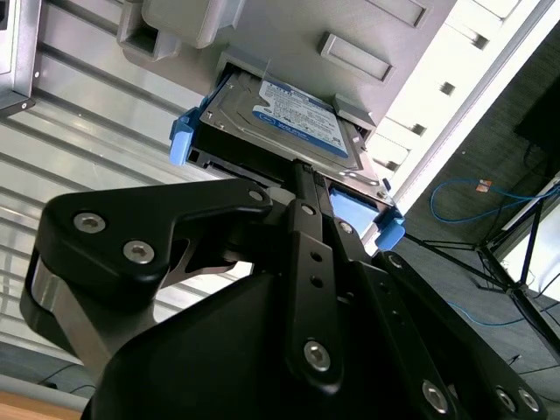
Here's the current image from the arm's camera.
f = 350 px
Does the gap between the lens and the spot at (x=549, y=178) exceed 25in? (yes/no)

yes

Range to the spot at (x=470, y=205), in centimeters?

That's 129.8cm.

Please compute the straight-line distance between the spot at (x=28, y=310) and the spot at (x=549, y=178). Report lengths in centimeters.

I'd say 146.2cm.

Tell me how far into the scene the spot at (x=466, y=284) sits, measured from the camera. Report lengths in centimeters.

145.4cm.

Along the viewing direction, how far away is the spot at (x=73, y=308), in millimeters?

It's about 72mm away.

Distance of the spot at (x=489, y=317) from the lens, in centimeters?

The depth is 154.4cm.

